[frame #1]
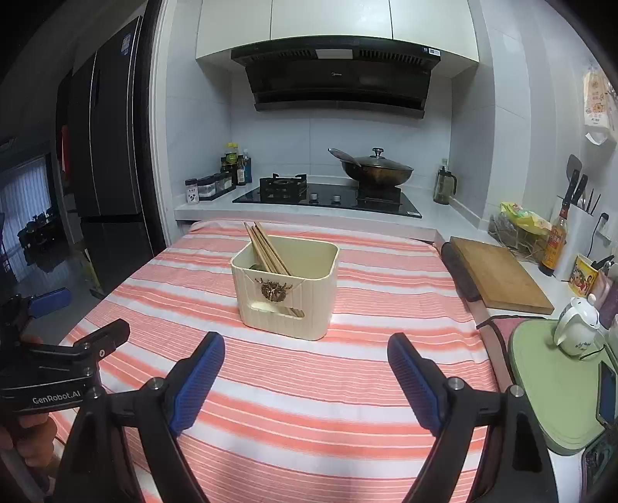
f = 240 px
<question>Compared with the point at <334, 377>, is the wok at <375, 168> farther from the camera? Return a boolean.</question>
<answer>True</answer>
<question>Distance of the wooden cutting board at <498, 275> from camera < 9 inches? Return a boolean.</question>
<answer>False</answer>
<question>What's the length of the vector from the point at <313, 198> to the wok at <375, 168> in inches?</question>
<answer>10.4 inches</answer>
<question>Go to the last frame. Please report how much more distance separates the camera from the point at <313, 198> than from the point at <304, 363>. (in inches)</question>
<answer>21.7 inches</answer>
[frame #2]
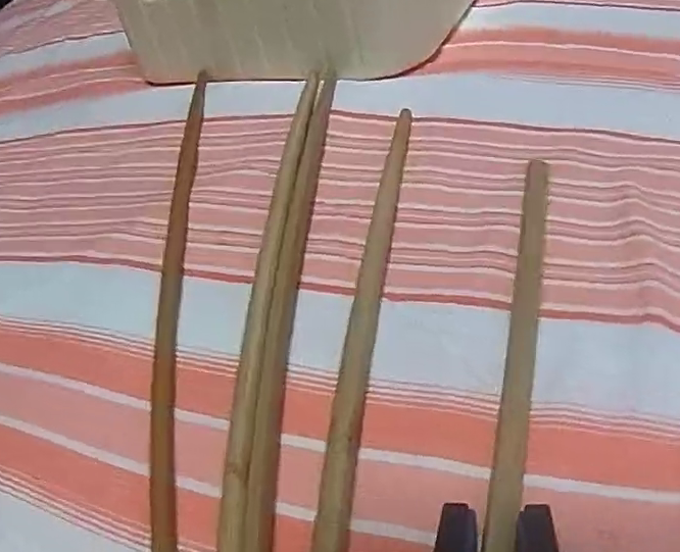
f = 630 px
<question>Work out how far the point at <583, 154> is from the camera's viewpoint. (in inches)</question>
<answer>7.4 inches</answer>
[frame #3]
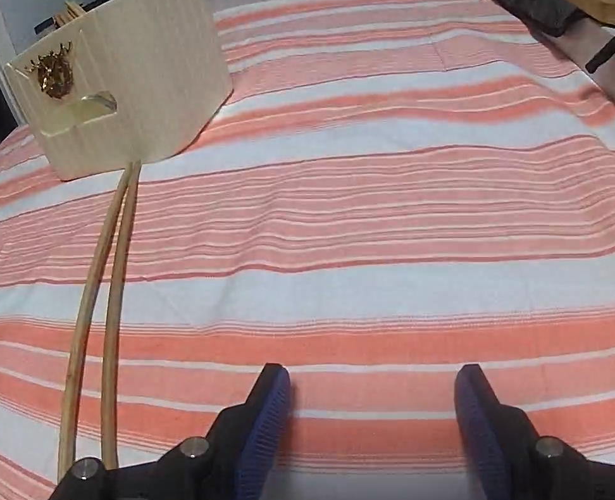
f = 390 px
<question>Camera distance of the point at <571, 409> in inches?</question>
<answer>3.7 inches</answer>
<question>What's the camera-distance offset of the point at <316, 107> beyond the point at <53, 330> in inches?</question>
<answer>3.5 inches</answer>
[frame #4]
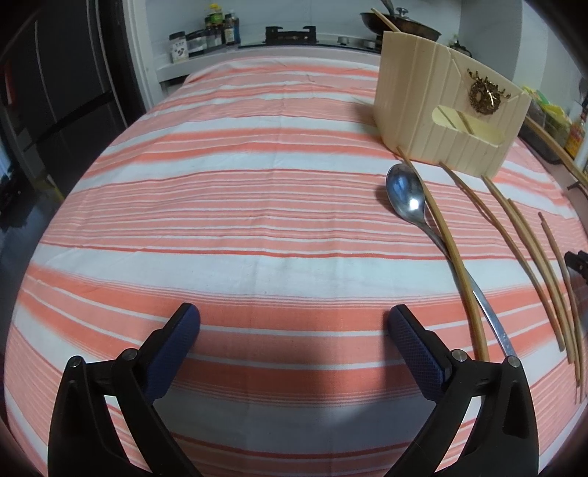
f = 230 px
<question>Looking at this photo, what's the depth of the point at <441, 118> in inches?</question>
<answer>6.0 inches</answer>
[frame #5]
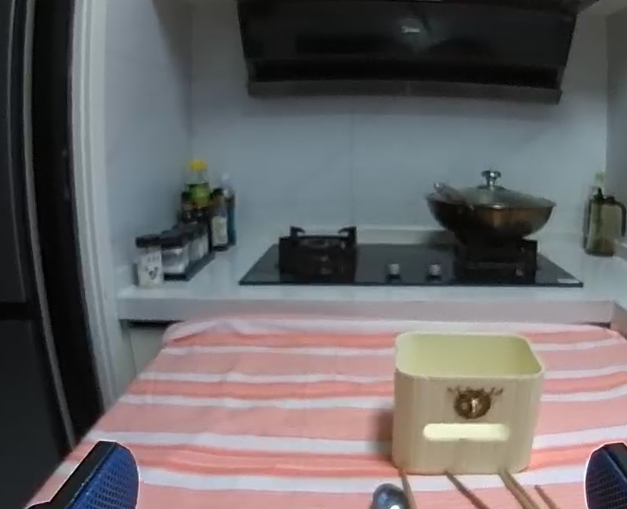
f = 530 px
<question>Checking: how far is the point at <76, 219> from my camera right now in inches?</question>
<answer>37.9 inches</answer>
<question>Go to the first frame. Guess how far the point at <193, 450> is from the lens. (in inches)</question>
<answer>8.0 inches</answer>
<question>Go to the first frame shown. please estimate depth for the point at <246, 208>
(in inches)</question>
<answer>33.1 inches</answer>
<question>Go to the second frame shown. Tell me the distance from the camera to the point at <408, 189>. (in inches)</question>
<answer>7.7 inches</answer>
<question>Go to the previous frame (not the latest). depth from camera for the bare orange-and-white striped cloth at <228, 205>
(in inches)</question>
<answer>6.1 inches</answer>
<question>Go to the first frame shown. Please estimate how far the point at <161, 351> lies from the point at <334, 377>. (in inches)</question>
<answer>11.6 inches</answer>
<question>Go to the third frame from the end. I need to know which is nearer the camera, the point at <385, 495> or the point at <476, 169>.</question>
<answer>The point at <385, 495></answer>
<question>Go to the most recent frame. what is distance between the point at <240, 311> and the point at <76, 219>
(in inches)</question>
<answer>14.6 inches</answer>
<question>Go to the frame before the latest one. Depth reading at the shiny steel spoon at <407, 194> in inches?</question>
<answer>5.4 inches</answer>
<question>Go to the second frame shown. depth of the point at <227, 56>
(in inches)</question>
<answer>10.4 inches</answer>
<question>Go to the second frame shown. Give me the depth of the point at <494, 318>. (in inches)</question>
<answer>6.0 inches</answer>
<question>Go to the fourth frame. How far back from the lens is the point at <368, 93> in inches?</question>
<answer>12.2 inches</answer>
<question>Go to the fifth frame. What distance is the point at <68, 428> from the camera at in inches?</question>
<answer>41.8 inches</answer>
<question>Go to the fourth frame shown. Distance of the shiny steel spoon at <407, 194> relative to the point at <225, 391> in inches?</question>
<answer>6.3 inches</answer>
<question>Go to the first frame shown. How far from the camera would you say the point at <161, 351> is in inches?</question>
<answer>13.3 inches</answer>
